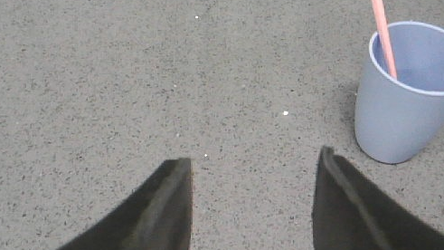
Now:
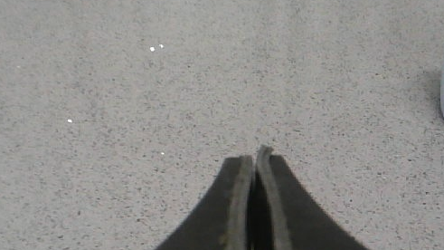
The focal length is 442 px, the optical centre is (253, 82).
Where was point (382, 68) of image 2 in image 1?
[297, 82]
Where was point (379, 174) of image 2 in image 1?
[291, 219]
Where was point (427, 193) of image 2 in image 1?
hidden
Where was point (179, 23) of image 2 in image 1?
[70, 25]
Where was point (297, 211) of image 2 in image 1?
on the gripper
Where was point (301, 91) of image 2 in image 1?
[211, 115]
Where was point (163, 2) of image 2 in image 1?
out of view
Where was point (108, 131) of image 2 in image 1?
out of view
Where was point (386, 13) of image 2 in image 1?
[303, 10]
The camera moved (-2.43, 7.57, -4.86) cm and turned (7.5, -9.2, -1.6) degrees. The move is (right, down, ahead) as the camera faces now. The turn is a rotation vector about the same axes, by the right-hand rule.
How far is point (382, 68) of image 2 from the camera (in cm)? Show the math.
Match in image 1: (297, 82)
Lens distortion: small
Without the rotation = (297, 82) rotated by (-7.5, 9.2, 1.6) degrees = (370, 143)
Shift in y = 143 - 68 = 75 px
Pixels from centre = 143 - 82 = 61 px
Depth = (focal length · move down - pixels from centre · move ahead) / shift = (442 · 7.57 - 61 · (-4.86)) / 75 = (3345.94 - (-296.46)) / 75 = 3642.4 / 75 = 48.6 cm
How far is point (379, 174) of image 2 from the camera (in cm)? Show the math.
Match in image 1: (291, 219)
Lens distortion: small
Without the rotation = (291, 219) rotated by (-7.5, 9.2, 1.6) degrees = (363, 293)
Shift in y = 293 - 174 = 119 px
Pixels from centre = 293 - 82 = 211 px
Depth = (focal length · move down - pixels from centre · move ahead) / shift = (442 · 7.57 - 211 · (-4.86)) / 119 = (3345.94 - (-1025.46)) / 119 = 4371.4 / 119 = 36.7 cm
